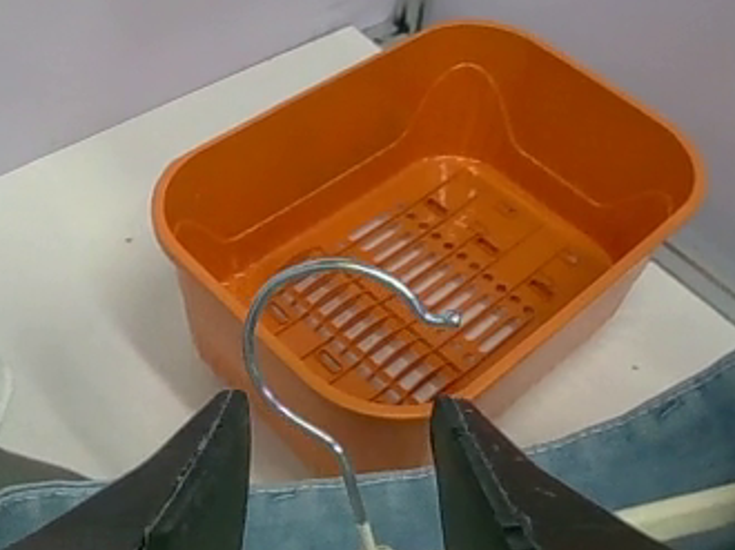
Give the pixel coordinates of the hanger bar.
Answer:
[580, 535]

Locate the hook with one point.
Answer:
[250, 350]

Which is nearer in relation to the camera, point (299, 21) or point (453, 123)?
point (453, 123)

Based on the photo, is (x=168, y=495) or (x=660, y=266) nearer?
(x=168, y=495)

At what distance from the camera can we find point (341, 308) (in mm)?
744

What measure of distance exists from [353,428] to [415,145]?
1.246ft

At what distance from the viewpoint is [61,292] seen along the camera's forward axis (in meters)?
0.746

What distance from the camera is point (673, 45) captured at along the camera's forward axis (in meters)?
0.822

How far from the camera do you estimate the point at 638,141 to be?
72.7cm

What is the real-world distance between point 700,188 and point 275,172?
334 mm

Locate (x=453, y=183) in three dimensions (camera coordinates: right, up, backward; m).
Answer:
(0.084, 0.089, -0.856)

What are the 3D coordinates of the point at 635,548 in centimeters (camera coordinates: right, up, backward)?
(2.6, -2.7, -8.3)

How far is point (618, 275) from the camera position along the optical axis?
1.988 ft

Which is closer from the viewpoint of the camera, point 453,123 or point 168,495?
point 168,495

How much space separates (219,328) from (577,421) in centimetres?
30.9

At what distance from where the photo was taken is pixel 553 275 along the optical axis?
0.783m

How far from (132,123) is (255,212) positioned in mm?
244

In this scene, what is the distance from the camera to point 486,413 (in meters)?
0.634

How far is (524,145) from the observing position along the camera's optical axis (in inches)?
32.62
